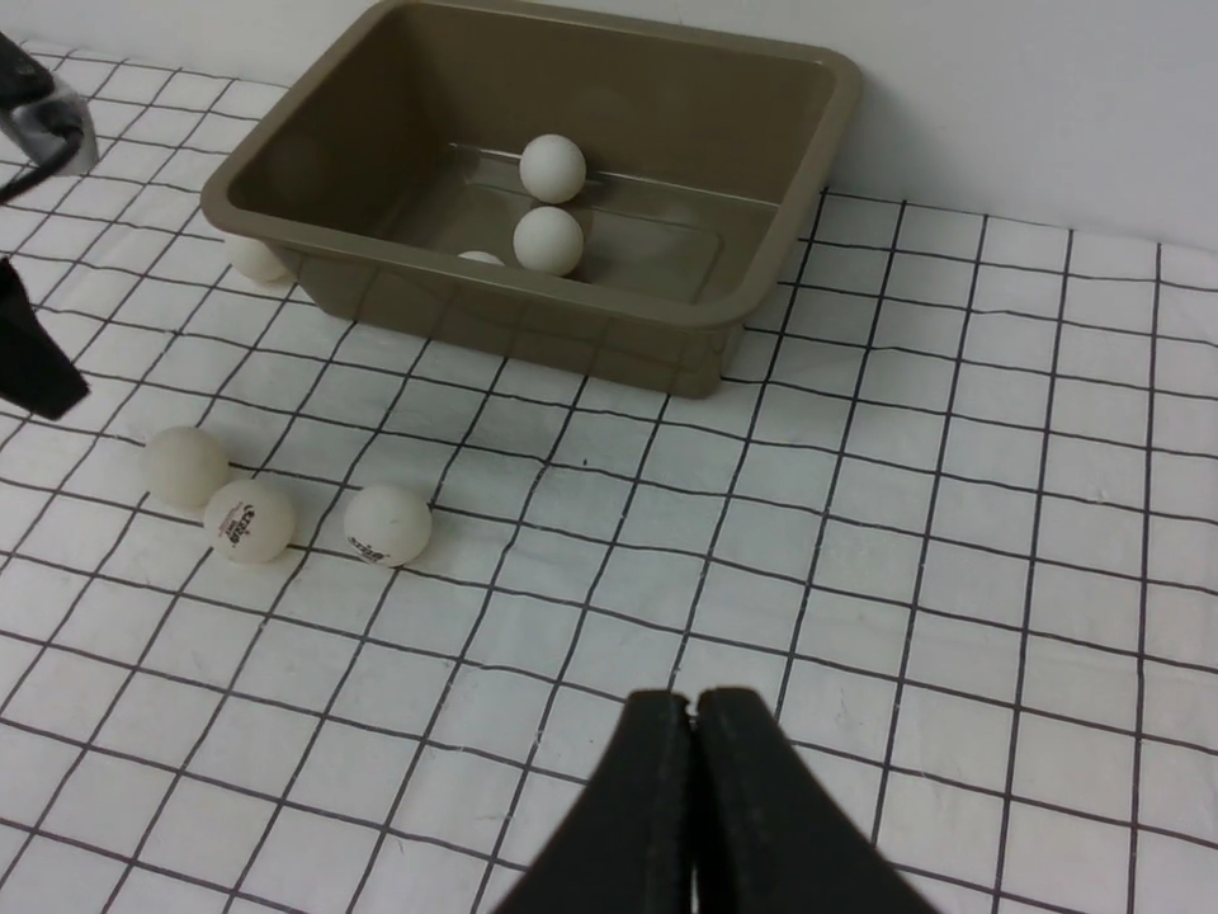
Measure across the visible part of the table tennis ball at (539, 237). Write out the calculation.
Real size ≈ 4.0 cm
Edges: (514, 232), (582, 247)
Size in pixels = √((582 - 514)² + (247 - 232)²) = 70 px
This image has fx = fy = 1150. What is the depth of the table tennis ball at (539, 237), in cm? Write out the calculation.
Depth = focal length · real size / size in pixels = 1150 · 4.0 / 70 = 65.7 cm
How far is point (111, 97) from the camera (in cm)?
82.5
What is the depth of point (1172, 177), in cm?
62.4
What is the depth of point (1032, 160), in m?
0.647
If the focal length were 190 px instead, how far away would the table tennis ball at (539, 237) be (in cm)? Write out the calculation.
Depth = focal length · real size / size in pixels = 190 · 4.0 / 70 = 10.9 cm
